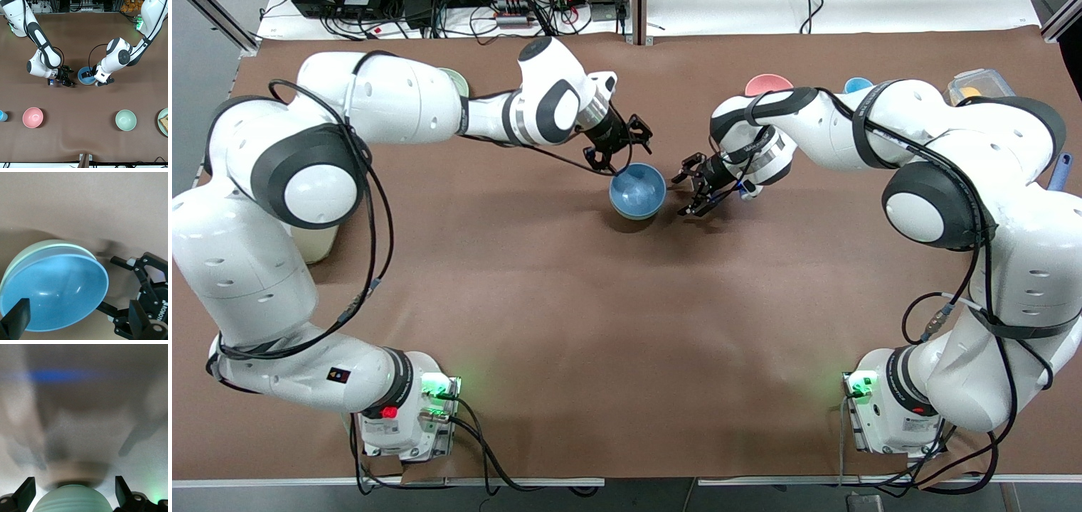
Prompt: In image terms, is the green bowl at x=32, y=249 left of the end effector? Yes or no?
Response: Yes.

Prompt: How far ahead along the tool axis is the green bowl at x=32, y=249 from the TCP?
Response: 3.8 cm.

